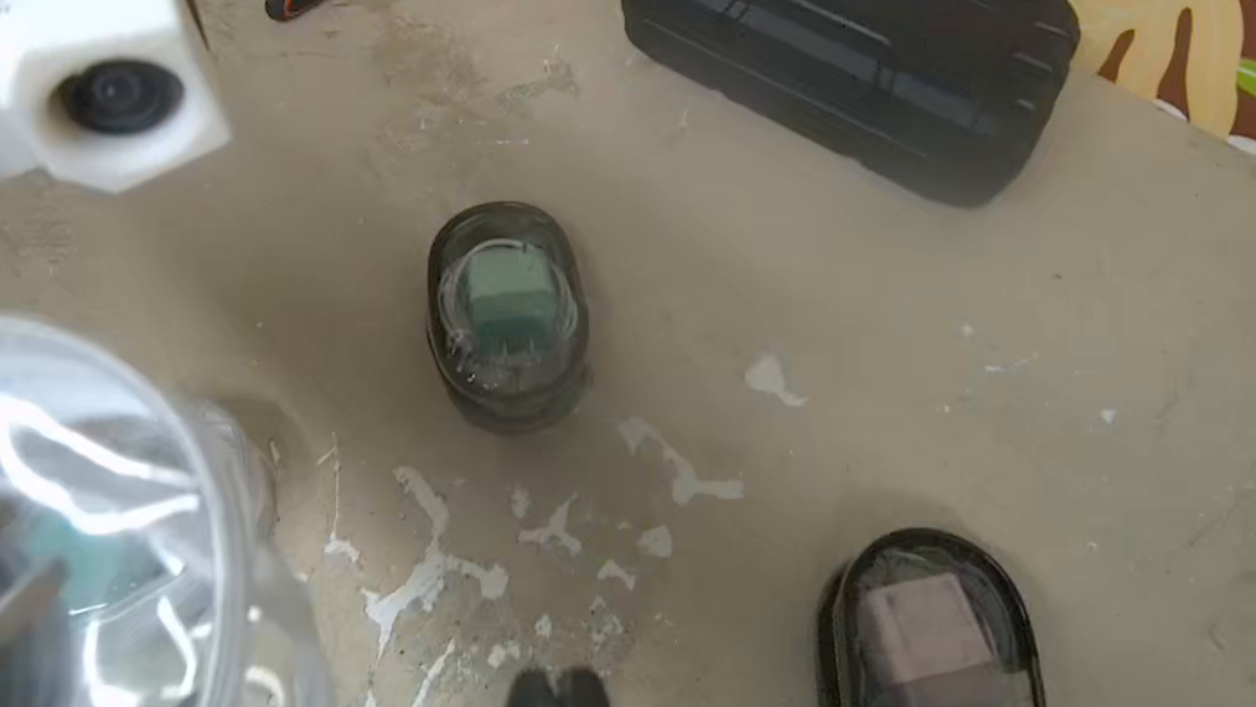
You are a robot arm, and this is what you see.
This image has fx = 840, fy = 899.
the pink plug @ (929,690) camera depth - 31.0 cm.
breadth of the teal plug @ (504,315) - 4.5 cm.
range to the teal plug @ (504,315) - 39.3 cm.
